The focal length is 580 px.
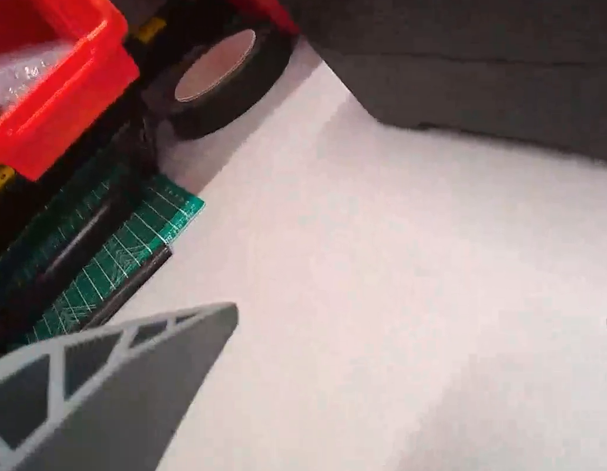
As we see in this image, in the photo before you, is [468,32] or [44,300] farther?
[44,300]

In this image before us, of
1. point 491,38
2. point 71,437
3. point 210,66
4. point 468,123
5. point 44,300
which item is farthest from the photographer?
point 210,66

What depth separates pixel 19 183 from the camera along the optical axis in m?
0.534

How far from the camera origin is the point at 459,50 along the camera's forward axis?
0.623 ft

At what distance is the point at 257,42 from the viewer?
41.9 centimetres

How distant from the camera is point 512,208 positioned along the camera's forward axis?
0.686ft

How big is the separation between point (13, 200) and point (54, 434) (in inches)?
20.46

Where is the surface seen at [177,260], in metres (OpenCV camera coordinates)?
(-0.072, 0.016, 0.340)

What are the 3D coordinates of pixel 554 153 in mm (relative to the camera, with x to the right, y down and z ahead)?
(97, -30, 210)

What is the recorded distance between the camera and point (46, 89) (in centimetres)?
28.9

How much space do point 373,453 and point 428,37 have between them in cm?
14.3

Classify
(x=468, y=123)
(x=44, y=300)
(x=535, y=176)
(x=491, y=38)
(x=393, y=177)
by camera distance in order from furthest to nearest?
(x=44, y=300) > (x=393, y=177) > (x=468, y=123) > (x=535, y=176) > (x=491, y=38)

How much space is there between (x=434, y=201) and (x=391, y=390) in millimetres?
82

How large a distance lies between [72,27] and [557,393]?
12.76 inches

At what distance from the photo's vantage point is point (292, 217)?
0.975 feet

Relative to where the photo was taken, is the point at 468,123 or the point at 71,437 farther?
the point at 468,123

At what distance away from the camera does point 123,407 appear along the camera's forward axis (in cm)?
8.7

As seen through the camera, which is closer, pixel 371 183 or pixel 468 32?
pixel 468 32

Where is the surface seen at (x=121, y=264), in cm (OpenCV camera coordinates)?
(-11.4, 1.9, 37.6)

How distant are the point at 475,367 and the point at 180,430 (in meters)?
0.133

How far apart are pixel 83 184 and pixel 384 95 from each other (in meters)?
0.342

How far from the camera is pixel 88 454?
7.9 centimetres

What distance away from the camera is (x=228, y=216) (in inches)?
13.25
